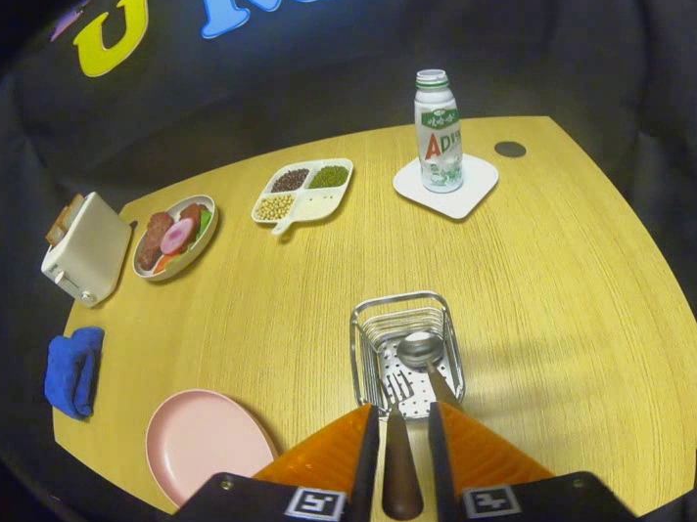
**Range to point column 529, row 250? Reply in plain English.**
The z-distance from the camera to point column 529, row 250 is 322 mm.

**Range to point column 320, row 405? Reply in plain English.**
The z-distance from the camera to point column 320, row 405 is 287 mm.

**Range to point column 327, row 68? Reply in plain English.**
The z-distance from the camera to point column 327, row 68 is 534 mm.

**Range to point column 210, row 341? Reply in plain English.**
The z-distance from the camera to point column 210, row 341 is 382 mm.

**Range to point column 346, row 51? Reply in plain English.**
The z-distance from the camera to point column 346, row 51 is 498 mm.

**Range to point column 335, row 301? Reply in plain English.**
The z-distance from the camera to point column 335, row 301 is 368 mm.

